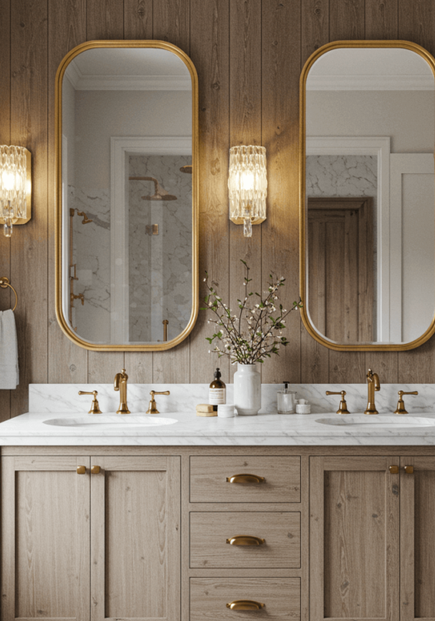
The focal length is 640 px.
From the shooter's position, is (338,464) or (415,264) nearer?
(338,464)

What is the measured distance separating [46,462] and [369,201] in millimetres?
1575

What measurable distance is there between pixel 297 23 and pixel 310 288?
107 cm

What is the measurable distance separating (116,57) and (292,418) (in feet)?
5.23

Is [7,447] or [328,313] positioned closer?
[7,447]

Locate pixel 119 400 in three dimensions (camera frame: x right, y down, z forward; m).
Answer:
(-0.39, 0.36, 2.59)

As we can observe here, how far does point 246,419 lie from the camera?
231 centimetres

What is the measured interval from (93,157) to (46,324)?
2.29ft

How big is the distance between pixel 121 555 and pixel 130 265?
3.62 ft

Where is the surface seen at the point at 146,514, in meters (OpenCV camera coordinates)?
(-0.23, 0.67, 2.11)

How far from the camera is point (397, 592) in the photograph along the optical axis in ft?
6.76

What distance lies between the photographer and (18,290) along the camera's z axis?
2648 millimetres

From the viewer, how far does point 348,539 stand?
208 cm

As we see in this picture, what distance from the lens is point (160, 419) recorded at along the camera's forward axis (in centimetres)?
242

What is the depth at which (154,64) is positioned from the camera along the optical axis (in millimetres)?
2641

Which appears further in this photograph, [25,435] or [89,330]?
[89,330]

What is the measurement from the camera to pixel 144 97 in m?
2.64

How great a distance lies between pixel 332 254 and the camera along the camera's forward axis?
8.48 feet

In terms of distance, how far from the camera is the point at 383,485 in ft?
6.85

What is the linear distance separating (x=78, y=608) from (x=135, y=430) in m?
0.61

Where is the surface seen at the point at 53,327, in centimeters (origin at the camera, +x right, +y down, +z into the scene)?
(-66, 7, 263)
